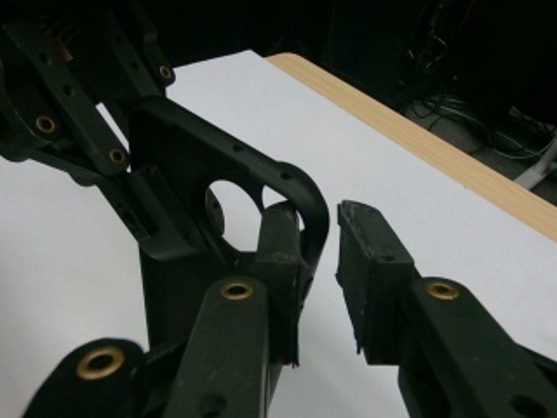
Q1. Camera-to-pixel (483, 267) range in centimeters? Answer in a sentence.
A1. Pixel (483, 267) has a depth from the camera of 35.0 cm.

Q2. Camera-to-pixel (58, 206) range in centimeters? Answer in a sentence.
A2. Pixel (58, 206) has a depth from the camera of 34.4 cm.

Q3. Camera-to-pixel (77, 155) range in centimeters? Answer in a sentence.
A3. Pixel (77, 155) has a depth from the camera of 11.8 cm.

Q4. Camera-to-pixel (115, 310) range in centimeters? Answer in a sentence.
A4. Pixel (115, 310) has a depth from the camera of 28.2 cm.

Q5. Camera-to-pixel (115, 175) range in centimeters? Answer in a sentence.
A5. Pixel (115, 175) has a depth from the camera of 12.4 cm.

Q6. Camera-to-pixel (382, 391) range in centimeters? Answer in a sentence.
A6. Pixel (382, 391) has a depth from the camera of 26.1 cm.

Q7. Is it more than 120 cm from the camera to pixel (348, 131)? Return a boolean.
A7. false

